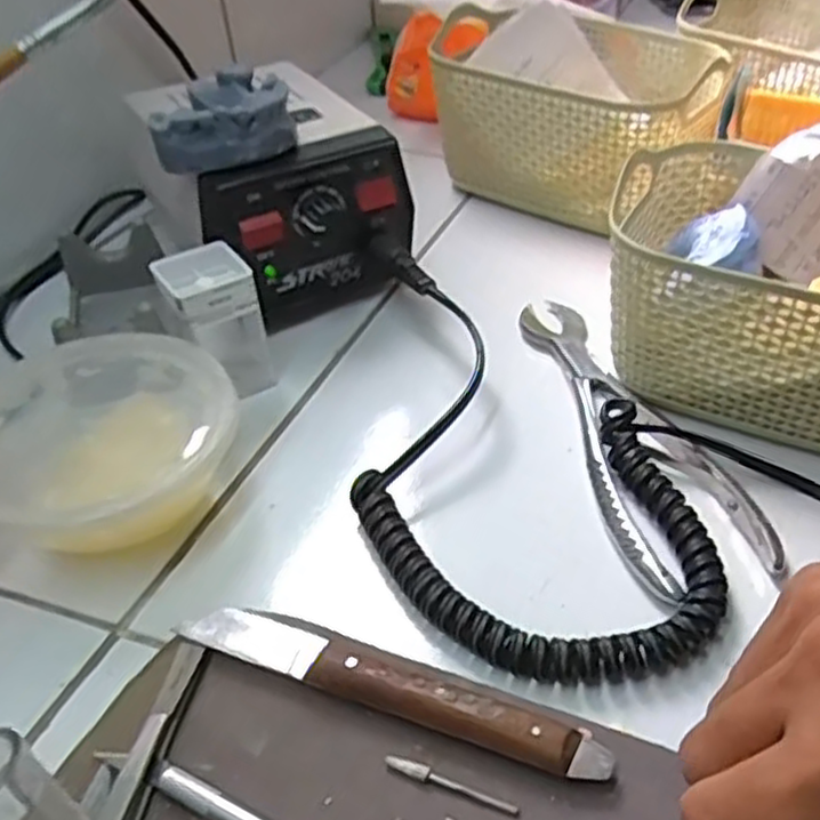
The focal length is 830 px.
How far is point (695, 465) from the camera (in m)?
0.365
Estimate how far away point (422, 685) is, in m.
0.268
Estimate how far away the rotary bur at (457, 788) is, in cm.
25.6
